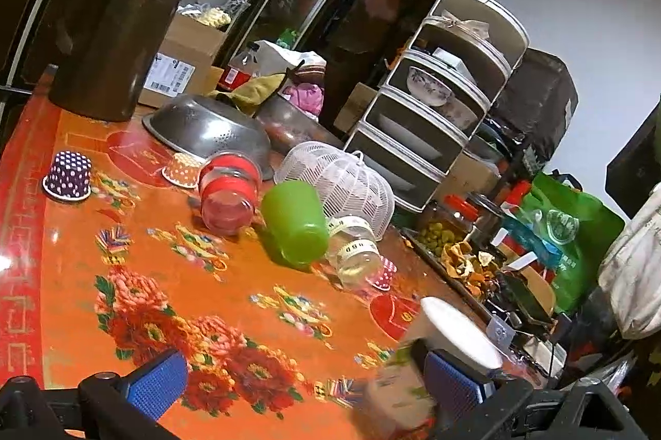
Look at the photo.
> Give me a length estimate for the cup at (x=292, y=205). Round it.
4 inches
> Is the breadth of the cup at (x=292, y=205) smaller than 1.2 inches?
no
